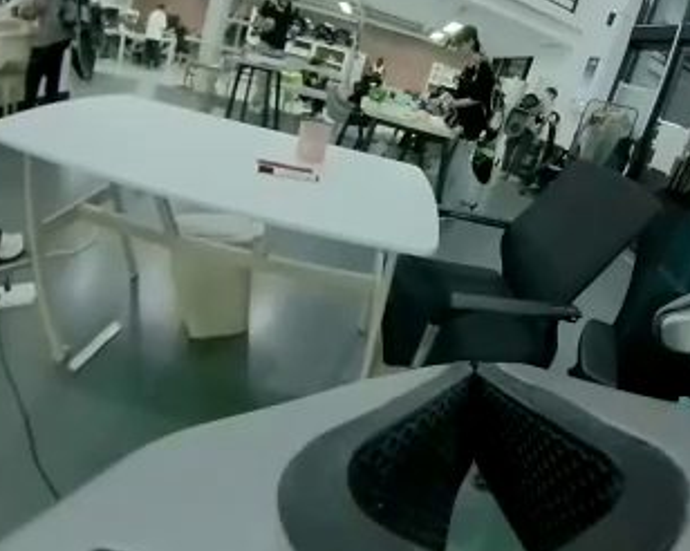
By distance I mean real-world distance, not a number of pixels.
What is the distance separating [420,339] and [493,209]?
2.882 meters

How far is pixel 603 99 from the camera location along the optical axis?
3220 millimetres

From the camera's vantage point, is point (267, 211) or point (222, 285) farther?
point (222, 285)

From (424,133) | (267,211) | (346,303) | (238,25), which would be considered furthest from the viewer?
(238,25)

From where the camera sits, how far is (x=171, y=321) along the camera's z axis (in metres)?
1.417

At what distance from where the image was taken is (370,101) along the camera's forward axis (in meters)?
2.084

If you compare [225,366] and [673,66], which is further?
[673,66]

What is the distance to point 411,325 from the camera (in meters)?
0.858

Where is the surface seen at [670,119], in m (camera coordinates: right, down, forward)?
(3.423, -1.572, 2.230)

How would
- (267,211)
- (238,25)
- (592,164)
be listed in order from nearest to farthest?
(267,211) < (592,164) < (238,25)

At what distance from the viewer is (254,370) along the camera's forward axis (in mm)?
1312

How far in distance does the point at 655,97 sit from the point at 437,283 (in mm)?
3826

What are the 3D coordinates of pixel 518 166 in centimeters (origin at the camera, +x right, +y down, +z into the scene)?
(242.6, -151.9, 420.8)

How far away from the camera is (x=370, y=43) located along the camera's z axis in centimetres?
621.6

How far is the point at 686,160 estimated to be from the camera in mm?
2048

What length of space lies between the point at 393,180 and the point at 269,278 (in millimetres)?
964

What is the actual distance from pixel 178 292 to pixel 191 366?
0.259m

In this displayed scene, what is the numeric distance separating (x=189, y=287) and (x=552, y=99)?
5.191 metres

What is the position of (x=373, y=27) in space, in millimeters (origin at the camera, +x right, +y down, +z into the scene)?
(258, -5148, 6049)

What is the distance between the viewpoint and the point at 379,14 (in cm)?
591.7

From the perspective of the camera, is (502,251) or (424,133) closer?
(502,251)

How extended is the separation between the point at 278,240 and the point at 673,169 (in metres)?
3.746

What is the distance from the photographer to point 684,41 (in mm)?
1811
